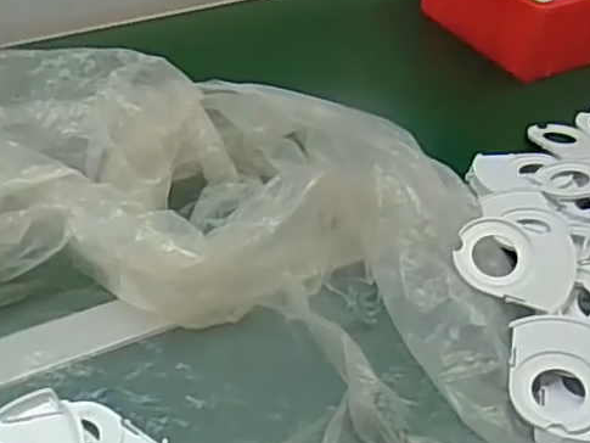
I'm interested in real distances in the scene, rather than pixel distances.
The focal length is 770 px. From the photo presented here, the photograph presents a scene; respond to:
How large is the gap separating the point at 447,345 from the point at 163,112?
0.254 meters

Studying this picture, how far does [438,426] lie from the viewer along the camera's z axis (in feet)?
1.425

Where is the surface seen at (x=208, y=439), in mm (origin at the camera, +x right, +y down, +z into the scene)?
(-48, 124, 439)

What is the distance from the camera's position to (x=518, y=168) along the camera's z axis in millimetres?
609

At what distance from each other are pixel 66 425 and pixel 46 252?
112 millimetres

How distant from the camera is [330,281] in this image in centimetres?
51.4

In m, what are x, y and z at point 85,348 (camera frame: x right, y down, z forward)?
(-0.129, 0.079, 0.484)

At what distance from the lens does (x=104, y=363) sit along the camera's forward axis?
477 millimetres

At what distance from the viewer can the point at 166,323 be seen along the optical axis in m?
0.497

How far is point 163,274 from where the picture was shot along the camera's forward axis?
46.1 centimetres

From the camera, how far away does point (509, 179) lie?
597 millimetres

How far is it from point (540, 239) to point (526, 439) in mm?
133

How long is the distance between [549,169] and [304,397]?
11.07 inches

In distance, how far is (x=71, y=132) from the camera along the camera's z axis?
0.543 meters

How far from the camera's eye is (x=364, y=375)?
1.370ft

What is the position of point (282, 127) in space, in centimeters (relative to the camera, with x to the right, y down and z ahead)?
(-0.9, -7.0, 58.3)

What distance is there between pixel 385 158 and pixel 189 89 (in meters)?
0.152

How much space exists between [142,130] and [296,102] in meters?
0.108
